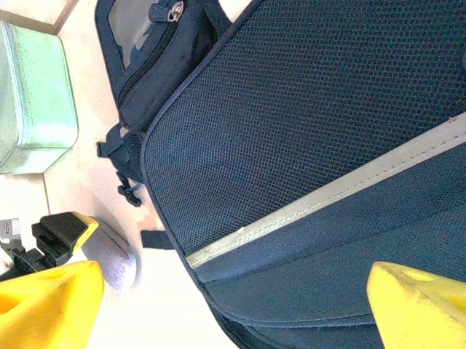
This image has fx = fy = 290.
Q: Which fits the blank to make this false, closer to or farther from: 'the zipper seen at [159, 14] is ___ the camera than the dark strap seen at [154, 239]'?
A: farther from
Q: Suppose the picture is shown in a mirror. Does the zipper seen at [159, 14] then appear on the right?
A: yes
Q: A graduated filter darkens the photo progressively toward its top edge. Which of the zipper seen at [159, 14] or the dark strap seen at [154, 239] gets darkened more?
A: the zipper
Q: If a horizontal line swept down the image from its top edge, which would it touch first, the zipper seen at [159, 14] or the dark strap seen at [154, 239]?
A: the zipper
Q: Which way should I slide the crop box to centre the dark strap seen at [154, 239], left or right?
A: left
